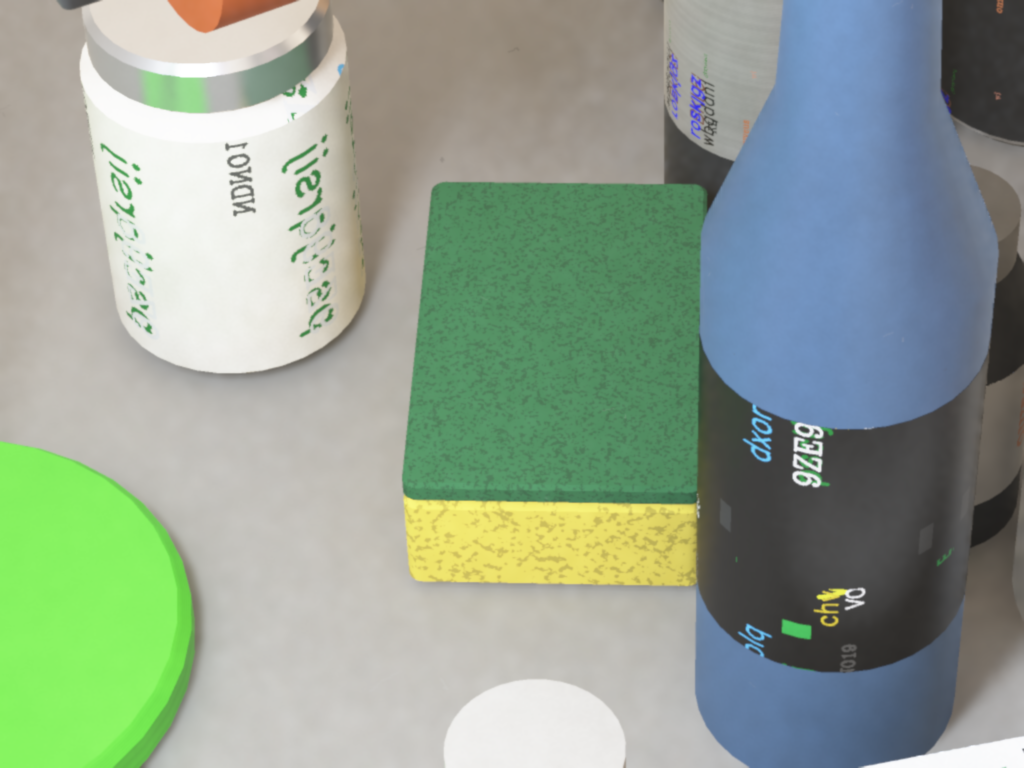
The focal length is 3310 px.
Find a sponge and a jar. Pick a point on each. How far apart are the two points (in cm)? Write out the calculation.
Sponge: pixel (556, 385), depth: about 78.8 cm
Jar: pixel (225, 180), depth: about 79.2 cm
Difference across the image: about 9.3 cm
Depth difference = 79.2 - 78.8 = 0.4 cm
Straight-line distance = sqrt(difference across the image^2 + depth difference^2) = sqrt(9.3^2 + 0.4^2) = 9.3 cm
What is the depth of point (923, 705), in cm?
73.5
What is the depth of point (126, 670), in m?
0.757
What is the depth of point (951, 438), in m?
0.677
